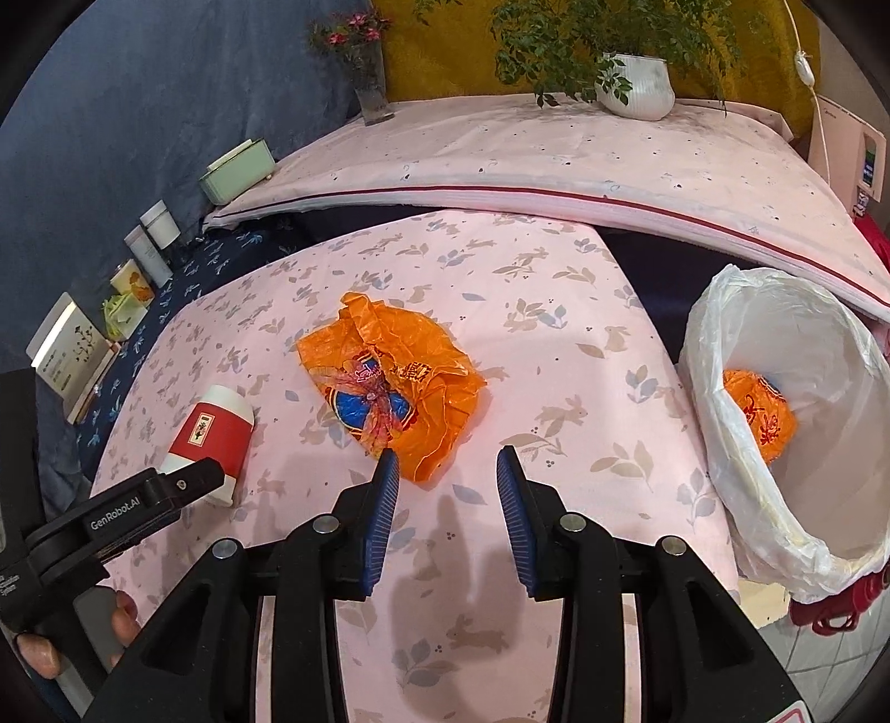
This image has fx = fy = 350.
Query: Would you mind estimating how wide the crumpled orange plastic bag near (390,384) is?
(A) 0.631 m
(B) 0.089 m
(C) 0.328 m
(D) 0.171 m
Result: (B)
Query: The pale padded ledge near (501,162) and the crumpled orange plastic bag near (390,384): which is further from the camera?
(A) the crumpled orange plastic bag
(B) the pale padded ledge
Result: (B)
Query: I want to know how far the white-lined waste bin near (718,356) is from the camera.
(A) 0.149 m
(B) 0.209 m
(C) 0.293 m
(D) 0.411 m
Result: (A)
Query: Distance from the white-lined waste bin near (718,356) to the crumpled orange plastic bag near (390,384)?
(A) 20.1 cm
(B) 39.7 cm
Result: (A)
